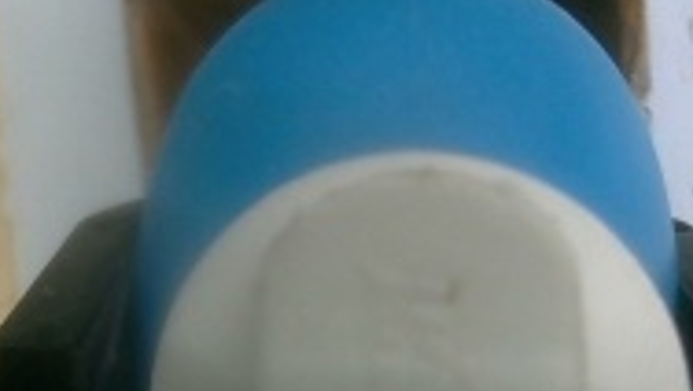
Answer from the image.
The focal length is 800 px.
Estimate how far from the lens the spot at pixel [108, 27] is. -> 13.6 inches
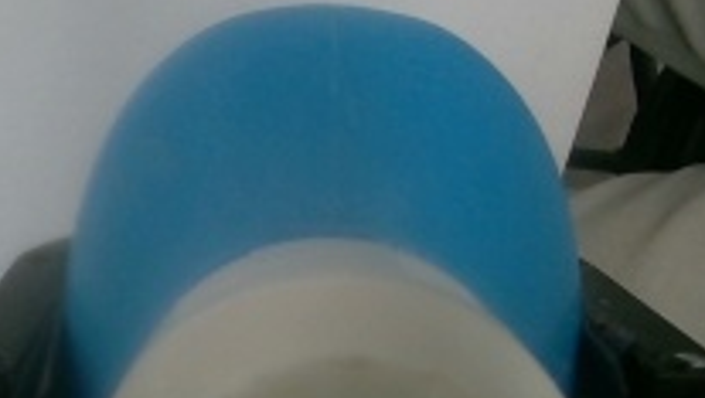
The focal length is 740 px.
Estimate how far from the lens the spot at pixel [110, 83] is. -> 9.6 inches
